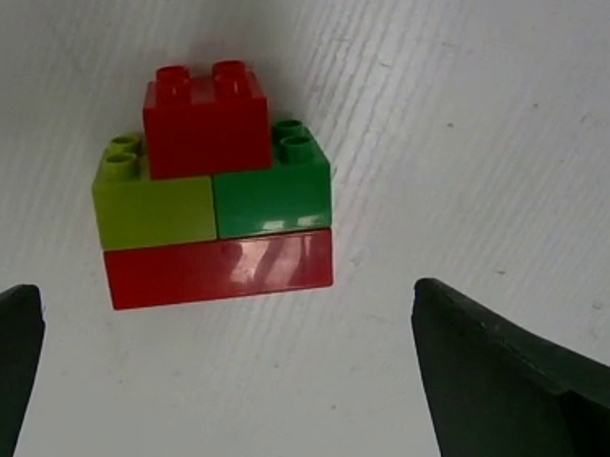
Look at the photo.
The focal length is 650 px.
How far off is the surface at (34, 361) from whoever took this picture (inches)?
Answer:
5.6 inches
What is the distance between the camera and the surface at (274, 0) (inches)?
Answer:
7.2 inches
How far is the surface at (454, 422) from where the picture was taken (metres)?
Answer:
0.124 metres
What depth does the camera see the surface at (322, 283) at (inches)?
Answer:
7.4 inches
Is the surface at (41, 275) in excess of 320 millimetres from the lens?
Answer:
No
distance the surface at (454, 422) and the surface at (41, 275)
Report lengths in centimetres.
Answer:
14.5 centimetres
